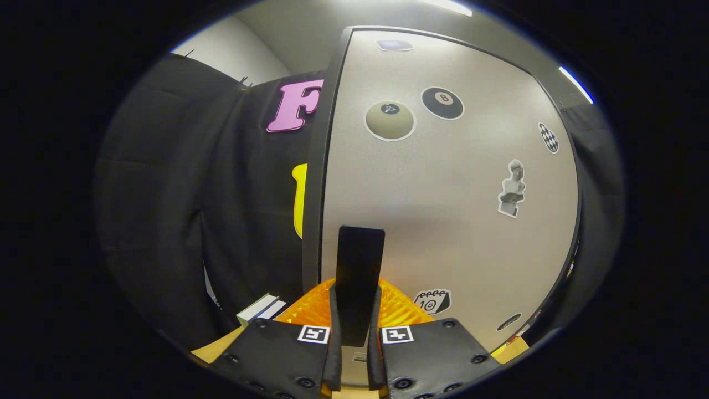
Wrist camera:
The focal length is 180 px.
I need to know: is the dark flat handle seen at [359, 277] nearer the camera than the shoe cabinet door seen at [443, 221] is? yes
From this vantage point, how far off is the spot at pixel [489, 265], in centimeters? The distance between the lens and the spot at pixel [489, 265] is 13.6cm.
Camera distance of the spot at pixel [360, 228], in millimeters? From where the picture was taken, the spot at pixel [360, 228] is about 115mm away.
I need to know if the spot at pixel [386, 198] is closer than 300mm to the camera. yes
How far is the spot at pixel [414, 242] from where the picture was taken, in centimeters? Seen from the camera, the spot at pixel [414, 242] lies at a depth of 14.3cm.
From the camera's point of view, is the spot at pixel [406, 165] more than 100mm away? yes
